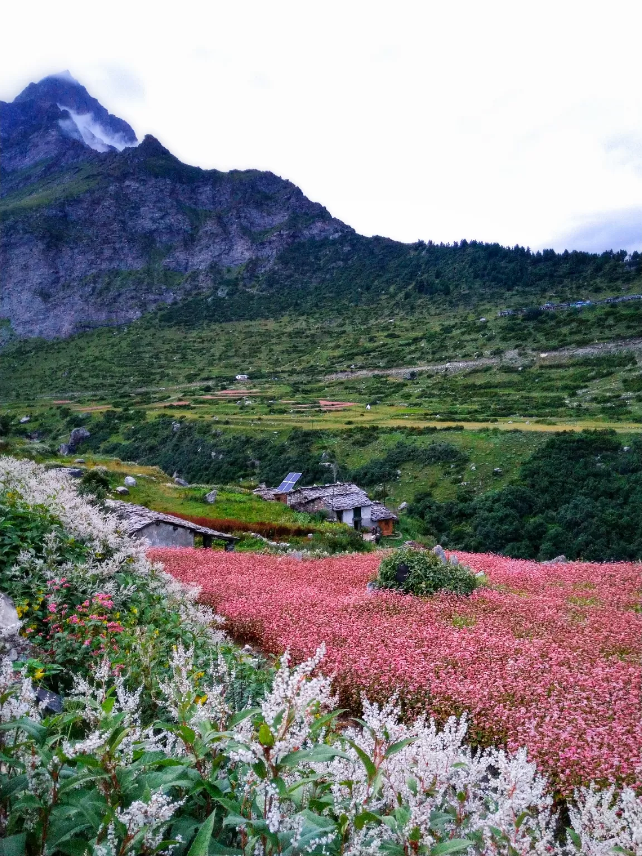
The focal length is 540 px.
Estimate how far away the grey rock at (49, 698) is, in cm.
473.4
